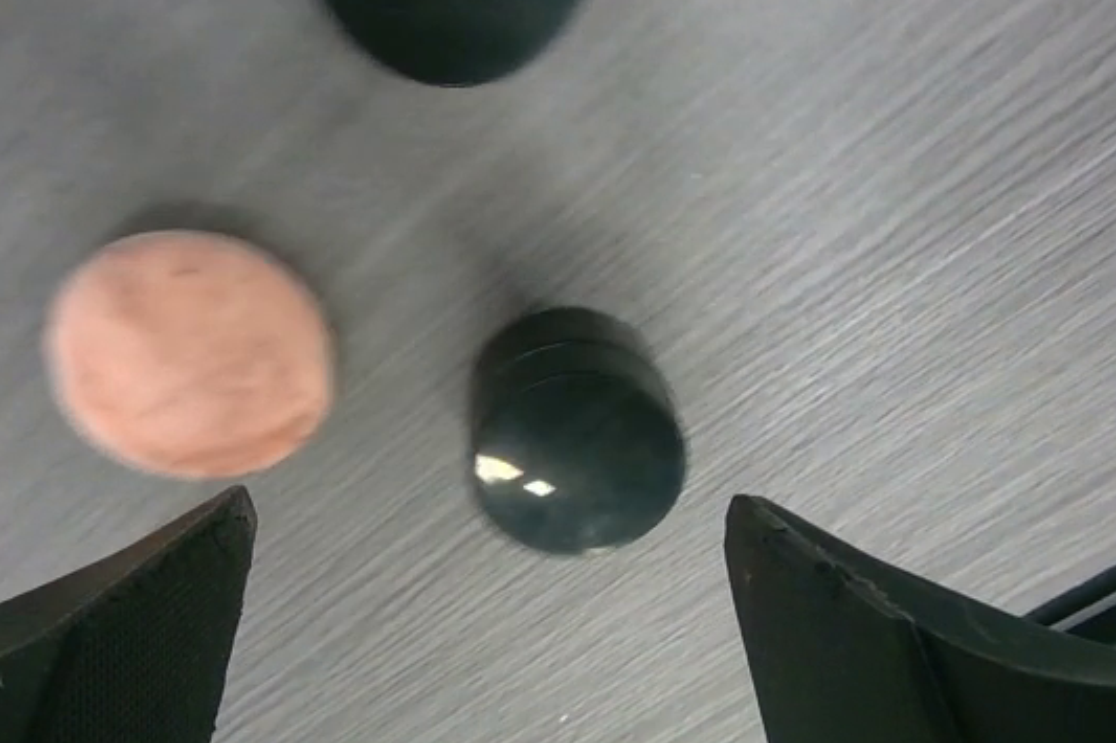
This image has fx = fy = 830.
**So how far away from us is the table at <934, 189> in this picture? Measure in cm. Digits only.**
17.4

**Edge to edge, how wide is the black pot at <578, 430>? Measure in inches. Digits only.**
1.6

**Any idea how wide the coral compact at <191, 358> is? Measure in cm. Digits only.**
6.0

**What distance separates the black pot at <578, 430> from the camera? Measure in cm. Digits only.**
15.9

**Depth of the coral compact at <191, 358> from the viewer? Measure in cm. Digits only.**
17.1

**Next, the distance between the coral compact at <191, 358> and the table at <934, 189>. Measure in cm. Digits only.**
16.1

